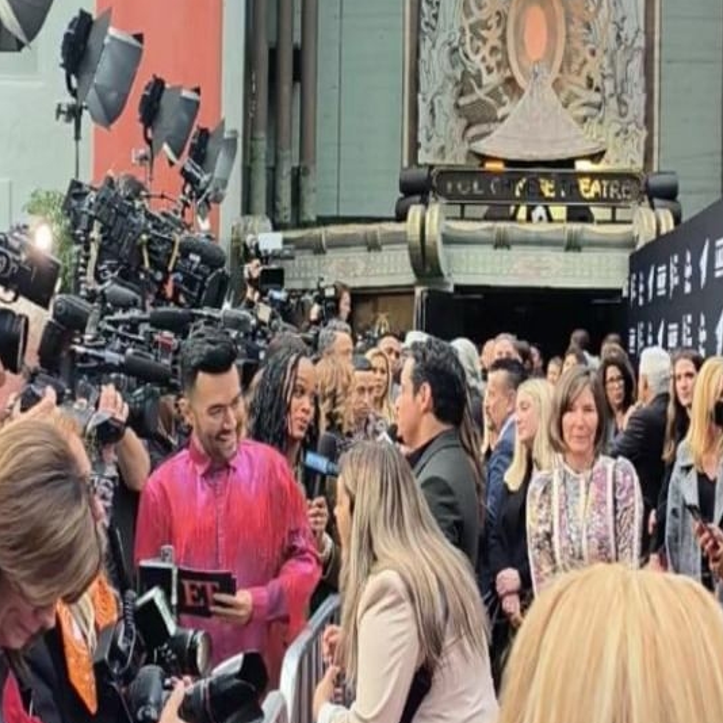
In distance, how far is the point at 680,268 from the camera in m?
9.79

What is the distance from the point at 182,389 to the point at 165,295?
220 centimetres

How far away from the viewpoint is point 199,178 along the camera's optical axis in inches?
428

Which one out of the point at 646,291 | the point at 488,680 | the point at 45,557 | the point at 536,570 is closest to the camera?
the point at 45,557

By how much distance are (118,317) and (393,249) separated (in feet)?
42.4

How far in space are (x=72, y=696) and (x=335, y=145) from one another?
755 inches

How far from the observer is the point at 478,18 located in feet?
66.2

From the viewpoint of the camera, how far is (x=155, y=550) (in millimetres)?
3985

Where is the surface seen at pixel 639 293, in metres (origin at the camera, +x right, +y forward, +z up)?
(2.26, 12.68, 0.56)

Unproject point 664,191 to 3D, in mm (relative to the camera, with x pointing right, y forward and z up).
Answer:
(3310, 17076, 1858)

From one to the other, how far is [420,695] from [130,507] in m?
1.50

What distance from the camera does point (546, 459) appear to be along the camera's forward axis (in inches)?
209

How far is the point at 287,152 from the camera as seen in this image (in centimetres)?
2062

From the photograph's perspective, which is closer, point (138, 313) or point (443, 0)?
point (138, 313)

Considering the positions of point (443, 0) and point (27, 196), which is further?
point (443, 0)

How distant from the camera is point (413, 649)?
2.97 m

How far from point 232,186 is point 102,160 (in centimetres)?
353

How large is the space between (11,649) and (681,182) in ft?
65.6

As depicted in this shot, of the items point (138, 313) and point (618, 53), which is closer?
point (138, 313)

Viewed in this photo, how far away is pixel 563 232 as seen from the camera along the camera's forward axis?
55.6 feet

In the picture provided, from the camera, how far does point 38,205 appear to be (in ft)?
40.5

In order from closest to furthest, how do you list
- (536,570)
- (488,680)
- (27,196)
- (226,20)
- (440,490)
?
(488,680), (440,490), (536,570), (27,196), (226,20)

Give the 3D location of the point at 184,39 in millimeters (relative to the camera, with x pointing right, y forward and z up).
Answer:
(-1875, 16675, 3412)
